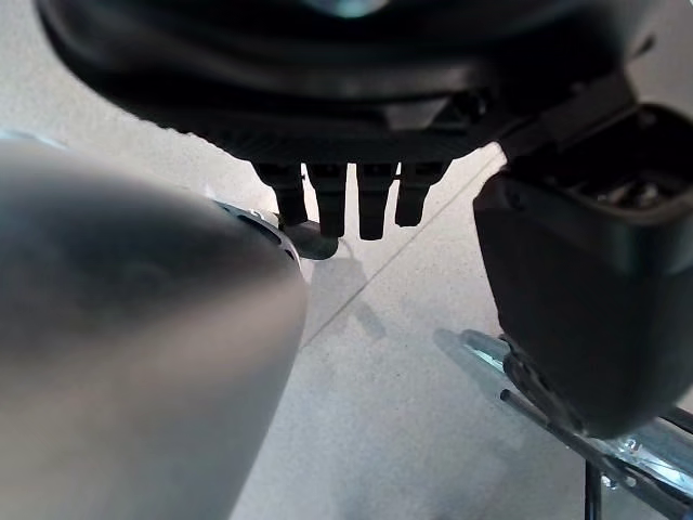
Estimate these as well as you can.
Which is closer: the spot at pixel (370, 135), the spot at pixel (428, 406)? spot at pixel (370, 135)
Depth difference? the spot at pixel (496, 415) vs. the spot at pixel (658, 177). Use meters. 0.591
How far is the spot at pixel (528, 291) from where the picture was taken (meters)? 0.073
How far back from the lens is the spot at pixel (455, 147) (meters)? 0.067
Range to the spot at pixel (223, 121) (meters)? 0.057
